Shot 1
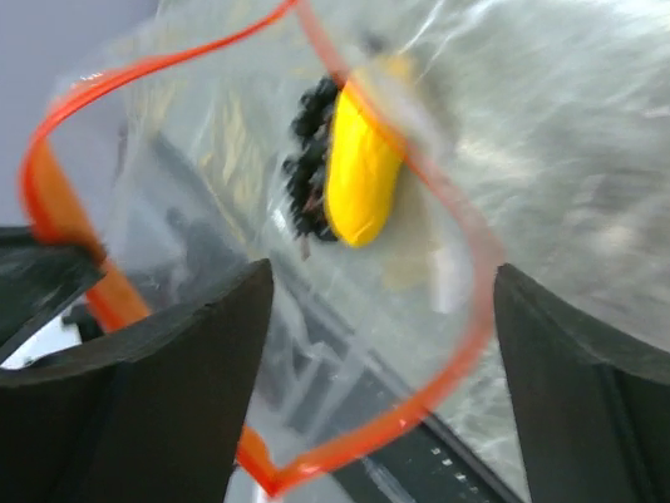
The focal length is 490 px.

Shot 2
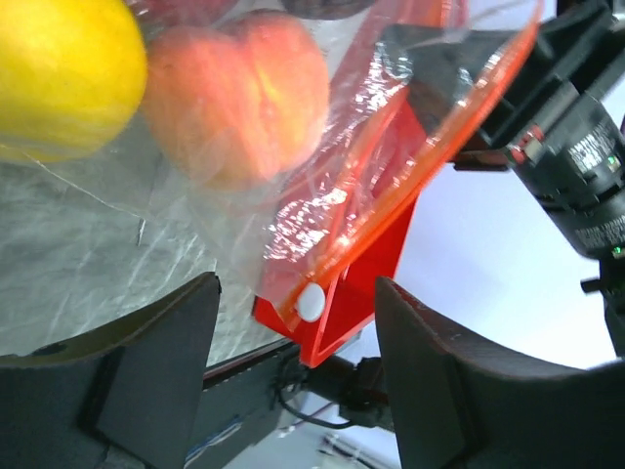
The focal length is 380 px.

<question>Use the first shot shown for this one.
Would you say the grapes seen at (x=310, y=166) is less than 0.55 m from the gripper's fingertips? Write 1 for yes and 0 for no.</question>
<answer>1</answer>
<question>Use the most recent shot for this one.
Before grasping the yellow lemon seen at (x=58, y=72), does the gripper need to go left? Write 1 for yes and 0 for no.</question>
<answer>1</answer>
